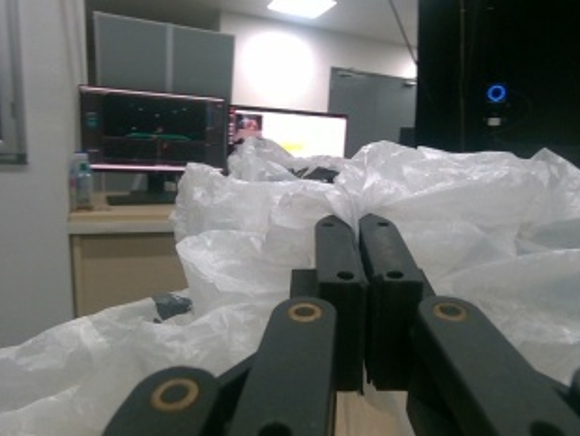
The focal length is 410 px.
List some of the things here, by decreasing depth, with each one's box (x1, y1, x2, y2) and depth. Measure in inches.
- grey partition panel: [329, 67, 415, 157], 212.5 in
- grey partition panel: [168, 26, 234, 99], 84.2 in
- grey partition panel: [94, 13, 168, 92], 78.8 in
- black computer monitor: [228, 105, 348, 157], 78.1 in
- black computer monitor: [79, 86, 228, 204], 69.3 in
- wooden desk: [67, 200, 187, 316], 56.8 in
- clear plastic bottle: [75, 161, 94, 210], 55.1 in

